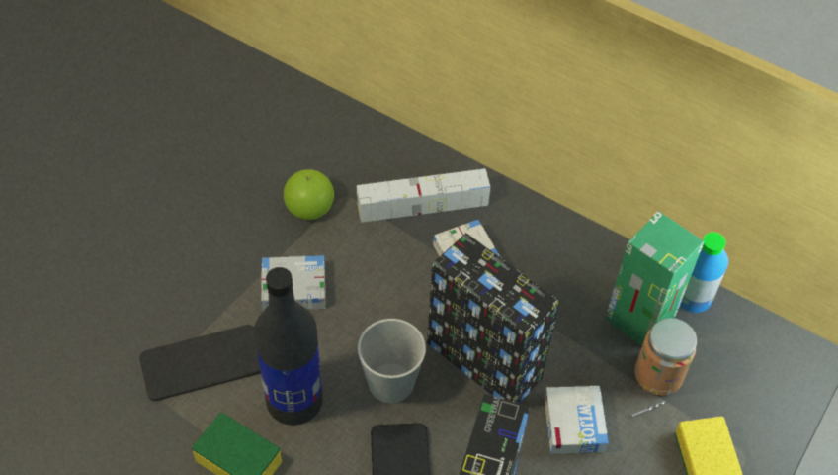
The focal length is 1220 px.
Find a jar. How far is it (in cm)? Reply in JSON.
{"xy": [665, 356], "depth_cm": 156.8}
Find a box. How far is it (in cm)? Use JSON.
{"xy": [423, 195], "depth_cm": 177.4}
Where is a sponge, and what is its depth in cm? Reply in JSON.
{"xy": [235, 449], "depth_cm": 154.5}
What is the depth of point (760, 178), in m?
1.83
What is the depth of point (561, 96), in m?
1.95
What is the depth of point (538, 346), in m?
1.54
